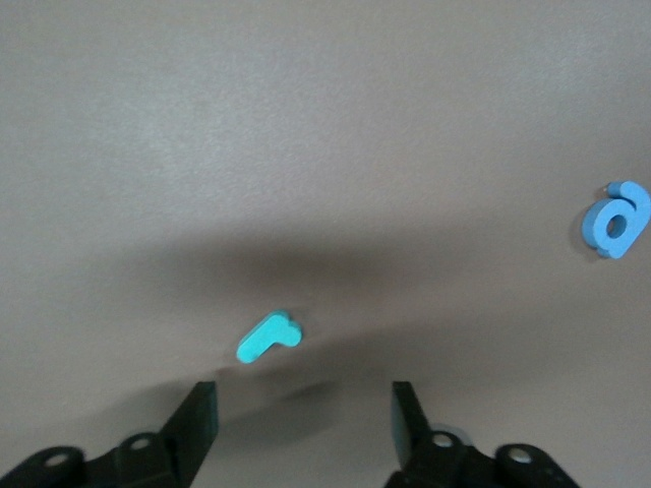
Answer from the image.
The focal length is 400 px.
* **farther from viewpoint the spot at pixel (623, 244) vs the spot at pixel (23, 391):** spot at pixel (623, 244)
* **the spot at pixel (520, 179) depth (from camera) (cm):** 17.9
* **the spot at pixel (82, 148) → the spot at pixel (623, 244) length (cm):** 23.8
